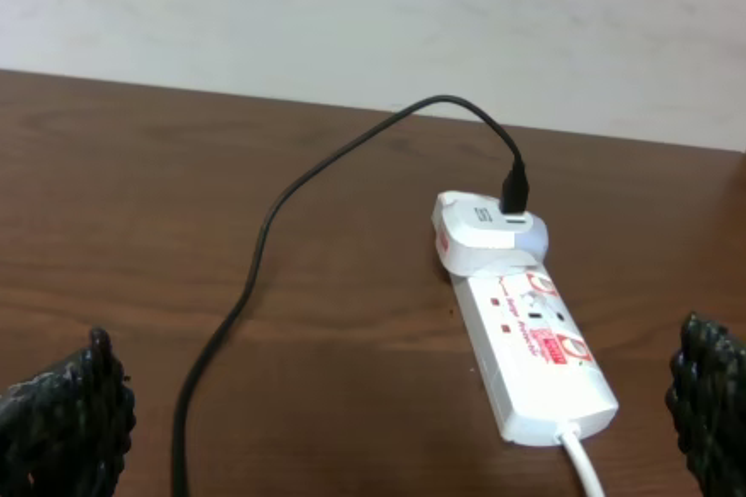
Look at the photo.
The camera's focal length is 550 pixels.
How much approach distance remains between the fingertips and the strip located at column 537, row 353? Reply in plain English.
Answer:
Counting only the direction the gripper points, the strip located at column 537, row 353 is ahead of the jaw tips by 16.0 cm.
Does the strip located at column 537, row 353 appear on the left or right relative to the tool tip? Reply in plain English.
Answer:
Relative to my fingers, the strip located at column 537, row 353 is on my right.
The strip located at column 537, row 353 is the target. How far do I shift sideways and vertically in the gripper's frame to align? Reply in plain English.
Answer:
The alignment correction needed for the strip located at column 537, row 353 in gripper coordinates is 7.9 cm right and 13.1 cm down.
